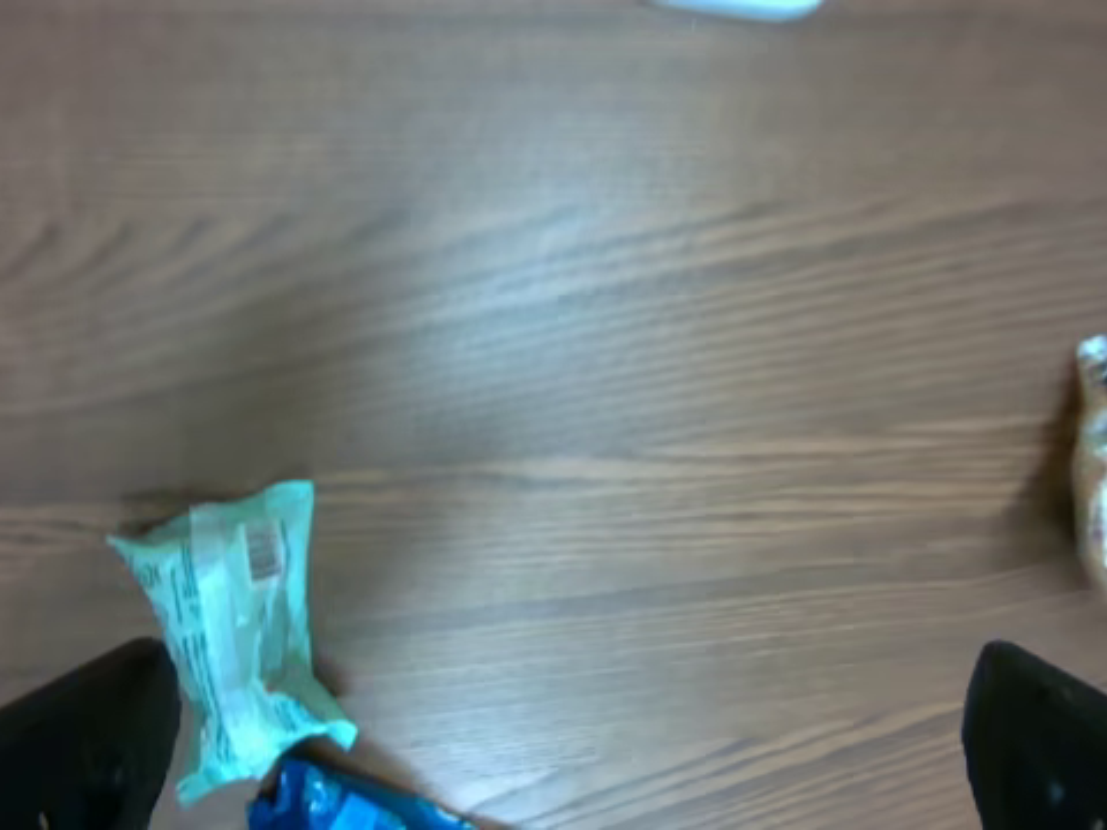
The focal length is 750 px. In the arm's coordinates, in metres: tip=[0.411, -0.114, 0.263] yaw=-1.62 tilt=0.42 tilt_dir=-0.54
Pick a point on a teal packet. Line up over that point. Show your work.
Teal packet: at (217, 566)
Where the gripper would land: (442, 437)
Gap right in the image ≈ -0.096 m
Gap up in the image ≈ -0.050 m
Image right, in the arm's axes = (cos(yaw), sin(yaw)) = (cos(-1.62), sin(-1.62)) = (-0.049, -0.999)
Image up, in the arm's axes = (-sin(yaw), cos(yaw)) = (0.999, -0.049)
Move = gap right × image right + gap up × image up = -0.096 × (-0.049, -0.999) + (-0.050) × (0.999, -0.049) = (-0.045, 0.098) m
New position = tip + move = (0.411, -0.114) + (-0.045, 0.098) = (0.366, -0.016) m
Distance to move = √((-0.045)² + 0.098²) = 0.108 m
Lined up before moving (within 0.02 m)? 0.108 ≥ 0.02, so no
